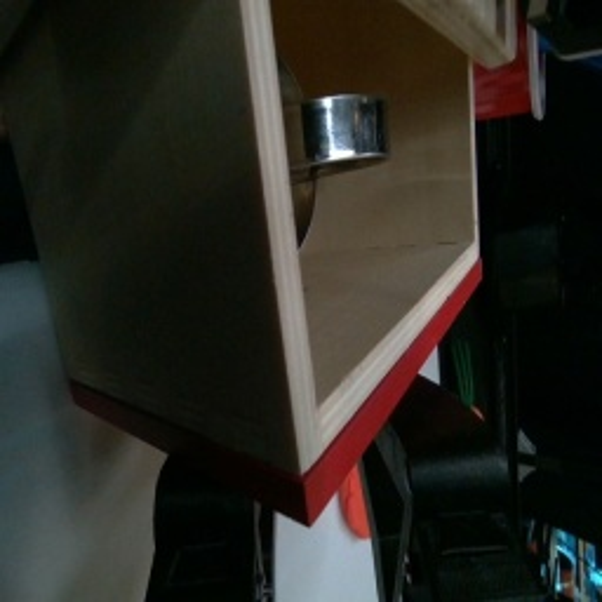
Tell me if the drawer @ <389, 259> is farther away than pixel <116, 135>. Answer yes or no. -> Yes.
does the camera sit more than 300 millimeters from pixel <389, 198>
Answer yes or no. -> No.
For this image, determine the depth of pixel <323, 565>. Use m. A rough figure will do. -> 0.23 meters.
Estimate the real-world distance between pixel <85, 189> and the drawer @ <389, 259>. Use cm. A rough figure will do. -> 9 centimeters.
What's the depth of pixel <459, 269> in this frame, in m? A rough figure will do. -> 0.11 meters.
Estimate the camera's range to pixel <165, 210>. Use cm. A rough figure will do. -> 6 centimeters.
